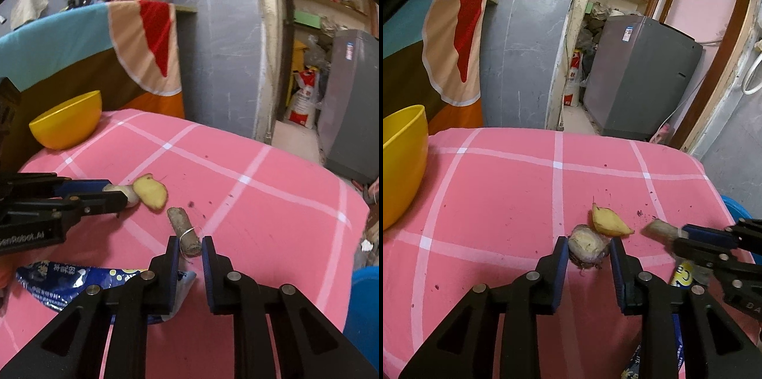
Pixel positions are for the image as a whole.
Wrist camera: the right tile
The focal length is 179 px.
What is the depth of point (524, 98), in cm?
48.6
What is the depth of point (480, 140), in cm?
16.7
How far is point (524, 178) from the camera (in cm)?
15.6
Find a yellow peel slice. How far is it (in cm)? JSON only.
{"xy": [609, 222], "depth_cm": 13.9}
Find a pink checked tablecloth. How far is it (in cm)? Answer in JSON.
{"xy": [494, 192], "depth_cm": 13.6}
